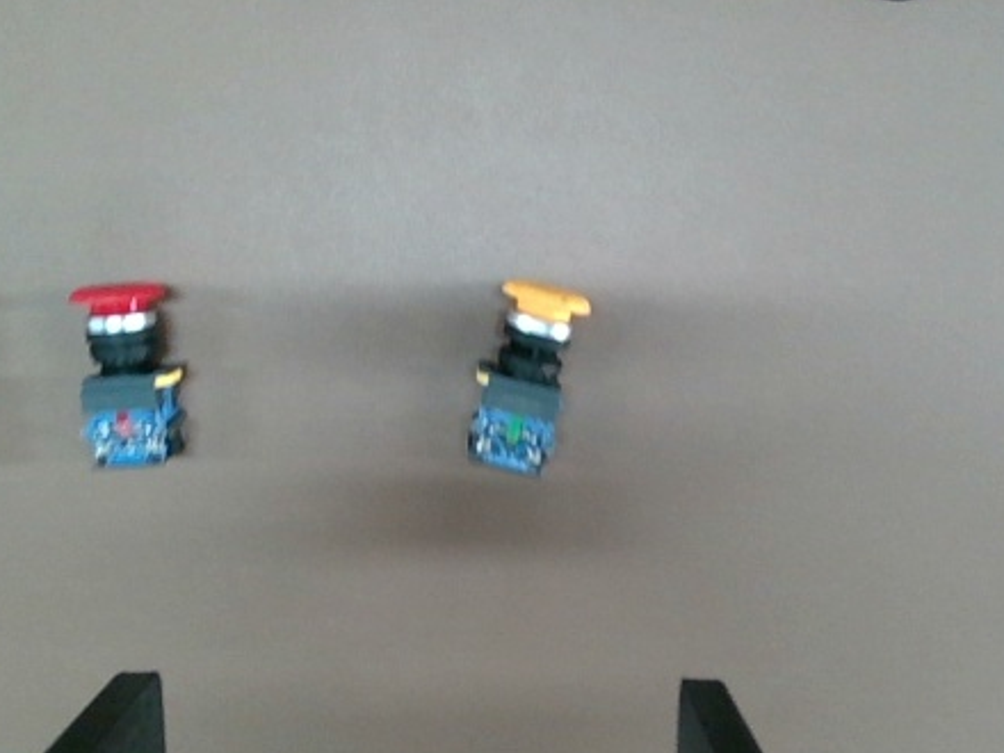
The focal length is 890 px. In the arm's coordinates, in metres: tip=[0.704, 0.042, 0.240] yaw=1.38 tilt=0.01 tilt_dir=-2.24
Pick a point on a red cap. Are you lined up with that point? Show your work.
Red cap: at (119, 297)
Going straight down, the gripper lands at: (462, 448)
Error right in the picture ≈ -0.142 m
Error up in the picture ≈ 0.072 m
Picture right, in the arm's axes = (cos(yaw), sin(yaw)) = (cos(1.38), sin(1.38)) = (0.190, 0.982)
Picture up, in the arm's axes = (-sin(yaw), cos(yaw)) = (-0.982, 0.190)
Move = error right * picture right + error up * picture up = -0.142 * (0.190, 0.982) + 0.072 * (-0.982, 0.190) = (-0.098, -0.126) m
New position = tip + move = (0.704, 0.042) + (-0.098, -0.126) = (0.606, -0.084) m
Distance to move = sqrt((-0.098)^2 + (-0.126)^2) = 0.160 m
Lined up (within 0.02 m)? 0.160 >= 0.02, so no
